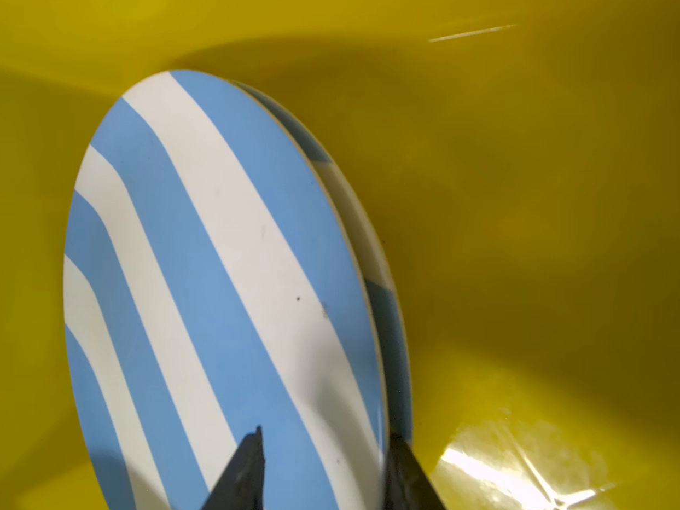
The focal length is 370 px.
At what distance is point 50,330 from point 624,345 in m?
0.261

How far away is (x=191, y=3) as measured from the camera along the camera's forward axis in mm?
106

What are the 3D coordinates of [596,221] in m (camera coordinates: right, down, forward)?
(0.069, -0.009, 0.104)

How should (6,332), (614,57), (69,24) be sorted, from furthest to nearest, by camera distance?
(6,332)
(69,24)
(614,57)

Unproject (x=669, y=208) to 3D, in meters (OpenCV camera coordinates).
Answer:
(0.082, -0.011, 0.096)

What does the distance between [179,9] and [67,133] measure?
130 mm

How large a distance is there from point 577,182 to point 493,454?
82 millimetres

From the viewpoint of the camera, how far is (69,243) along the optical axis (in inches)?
7.52

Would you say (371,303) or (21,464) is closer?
(371,303)

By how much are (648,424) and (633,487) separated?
1.7 centimetres

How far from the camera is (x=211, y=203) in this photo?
128mm

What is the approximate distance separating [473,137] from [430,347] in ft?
0.219

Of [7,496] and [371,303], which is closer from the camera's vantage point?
[371,303]

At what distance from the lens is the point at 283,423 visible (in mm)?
118

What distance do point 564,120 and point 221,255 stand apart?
0.112 meters

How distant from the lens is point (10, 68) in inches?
6.40

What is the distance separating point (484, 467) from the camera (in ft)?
0.412

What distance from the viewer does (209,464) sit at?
142 mm

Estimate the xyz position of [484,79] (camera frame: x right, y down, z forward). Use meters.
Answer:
(0.044, -0.050, 0.114)

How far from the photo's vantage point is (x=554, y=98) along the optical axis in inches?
4.16

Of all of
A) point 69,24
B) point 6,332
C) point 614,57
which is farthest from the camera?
point 6,332

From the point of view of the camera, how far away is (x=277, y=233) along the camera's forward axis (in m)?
0.111
